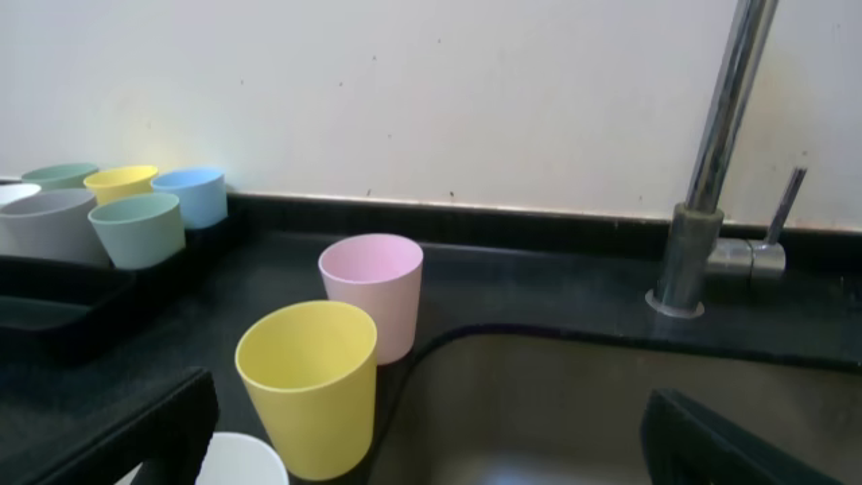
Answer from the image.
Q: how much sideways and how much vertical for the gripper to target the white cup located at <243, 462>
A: 11.2cm left / 16.0cm down
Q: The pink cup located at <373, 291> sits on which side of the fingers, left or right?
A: left
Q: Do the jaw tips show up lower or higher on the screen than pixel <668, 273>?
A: lower
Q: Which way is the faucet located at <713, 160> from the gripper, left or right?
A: right
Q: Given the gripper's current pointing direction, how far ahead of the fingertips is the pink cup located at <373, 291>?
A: ~18.2cm
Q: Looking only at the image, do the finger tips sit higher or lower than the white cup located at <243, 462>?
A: higher
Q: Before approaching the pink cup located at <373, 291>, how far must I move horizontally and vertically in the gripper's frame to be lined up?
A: 4.2cm left / 9.4cm down
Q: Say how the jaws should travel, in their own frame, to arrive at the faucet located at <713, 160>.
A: 20.9cm right / 2.3cm down / 25.7cm forward
